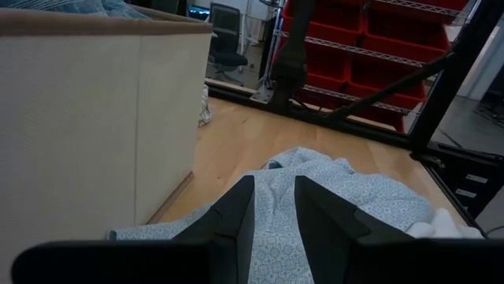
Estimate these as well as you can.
sideways alignment to the tan box located at column 94, row 118: 11.3cm to the left
Image-frame vertical shift to point the gripper at the tan box located at column 94, row 118: up
fingertip plane to the tan box located at column 94, row 118: 6.3cm
